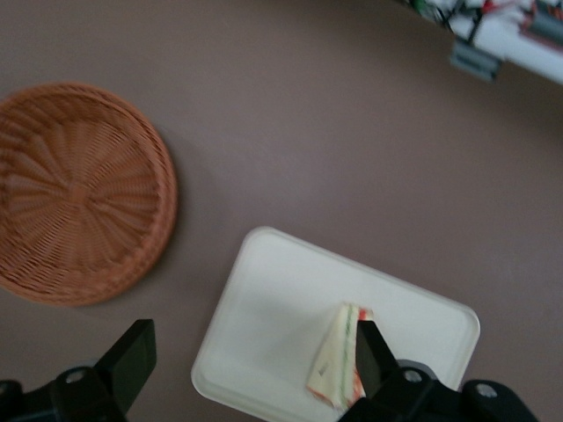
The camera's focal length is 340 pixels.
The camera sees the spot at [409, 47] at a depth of 514 mm.
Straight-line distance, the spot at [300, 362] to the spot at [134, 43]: 534 mm.
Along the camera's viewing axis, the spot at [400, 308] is 510 mm out.
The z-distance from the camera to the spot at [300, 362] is 506 mm.
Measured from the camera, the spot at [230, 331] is 502 mm away.
